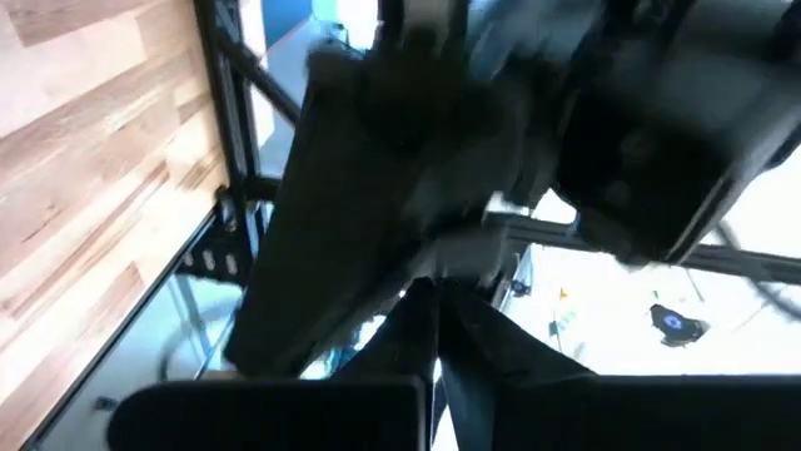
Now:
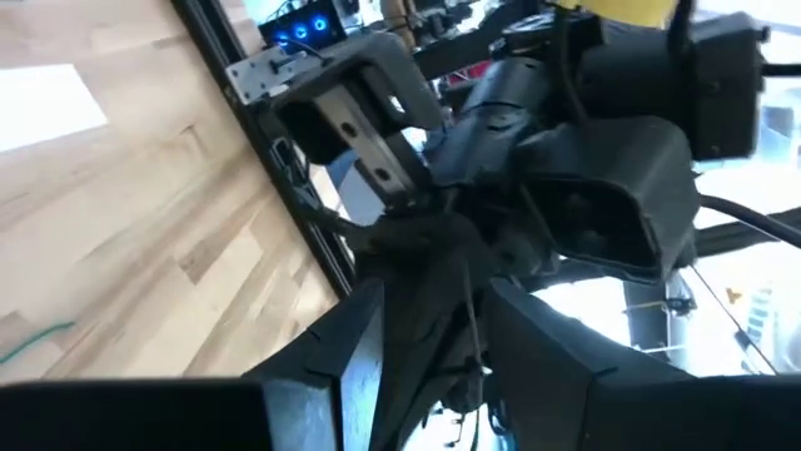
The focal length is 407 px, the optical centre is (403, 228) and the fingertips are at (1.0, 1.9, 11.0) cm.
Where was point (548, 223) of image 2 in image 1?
[565, 149]
